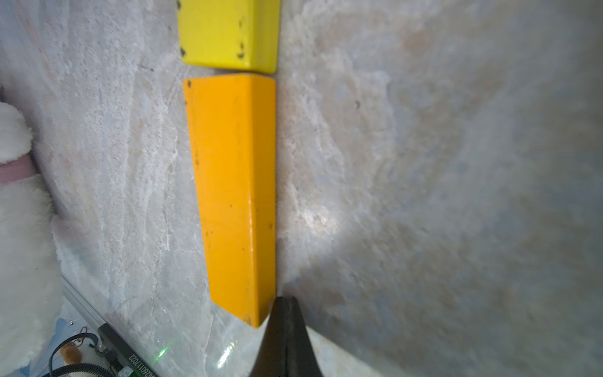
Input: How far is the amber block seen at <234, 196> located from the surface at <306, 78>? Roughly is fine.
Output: Approx. 4 cm
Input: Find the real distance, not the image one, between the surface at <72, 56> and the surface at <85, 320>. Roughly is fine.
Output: Approx. 37 cm
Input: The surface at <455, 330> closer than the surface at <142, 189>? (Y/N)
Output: Y
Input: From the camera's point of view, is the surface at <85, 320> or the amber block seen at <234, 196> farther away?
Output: The surface at <85, 320>
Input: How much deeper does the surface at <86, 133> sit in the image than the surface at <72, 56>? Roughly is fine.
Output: Approx. 2 cm
